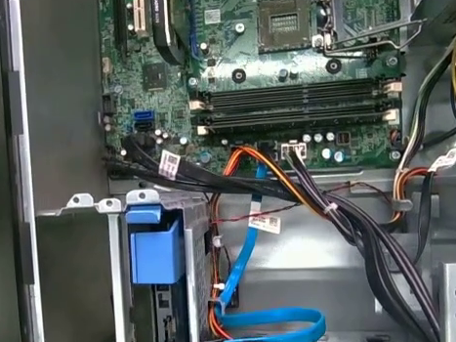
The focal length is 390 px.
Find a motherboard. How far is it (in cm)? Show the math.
Location: (277, 62)
Edge pixels: (103, 70), (401, 70)
Size in pixels = 401 - 103 = 298 px
Real size ≈ 24.4 cm
Distance = focal length · real size / size in pixels = 390 · 24.4 / 298 = 31.9 cm
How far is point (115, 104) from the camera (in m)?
0.340
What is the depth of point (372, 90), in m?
0.295
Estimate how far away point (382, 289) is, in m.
0.213
